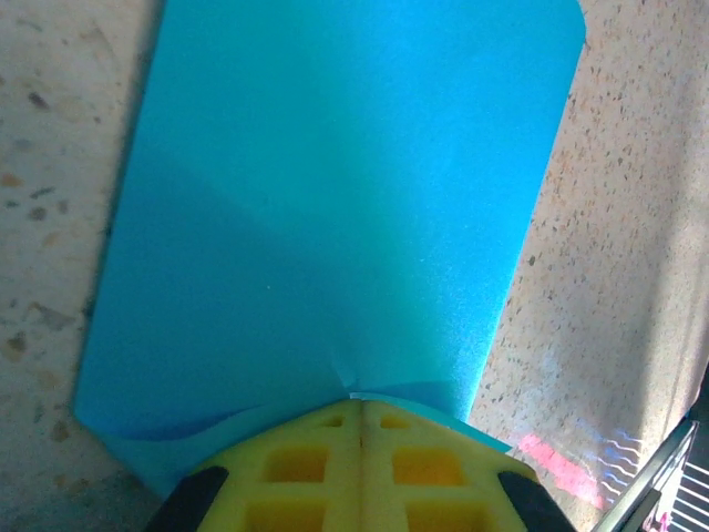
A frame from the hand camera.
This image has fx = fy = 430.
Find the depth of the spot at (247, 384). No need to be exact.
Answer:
about 0.07 meters
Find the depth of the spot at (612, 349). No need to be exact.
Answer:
about 0.22 meters
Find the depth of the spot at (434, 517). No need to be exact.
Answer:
about 0.06 meters
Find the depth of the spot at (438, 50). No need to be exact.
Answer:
about 0.09 meters
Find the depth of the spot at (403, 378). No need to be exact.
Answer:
about 0.10 meters
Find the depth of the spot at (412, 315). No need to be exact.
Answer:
about 0.10 meters
